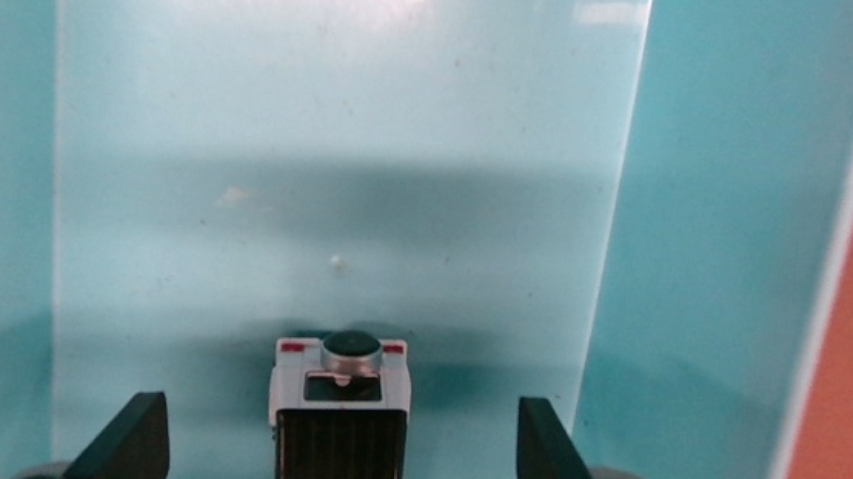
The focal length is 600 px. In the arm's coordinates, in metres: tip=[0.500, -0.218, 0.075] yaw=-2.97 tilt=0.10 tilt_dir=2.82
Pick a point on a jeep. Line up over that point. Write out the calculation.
Jeep: pixel (339, 438)
Where the gripper would land: (344, 348)
Gap right in the image ≈ -0.003 m
Gap up in the image ≈ -0.022 m
Image right, in the arm's axes = (cos(yaw), sin(yaw)) = (cos(-2.97), sin(-2.97)) = (-0.985, -0.171)
Image up, in the arm's axes = (-sin(yaw), cos(yaw)) = (0.171, -0.985)
Move = gap right · image right + gap up · image up = -0.003 · (-0.985, -0.171) + (-0.022) · (0.171, -0.985) = (-0.001, 0.022) m
Target = tip + move = (0.500, -0.218) + (-0.001, 0.022) = (0.499, -0.196) m
Length of the move = √((-0.001)² + 0.022²) = 0.022 m
Lined up to begin with (within 0.02 m)? 0.022 ≥ 0.02, so no
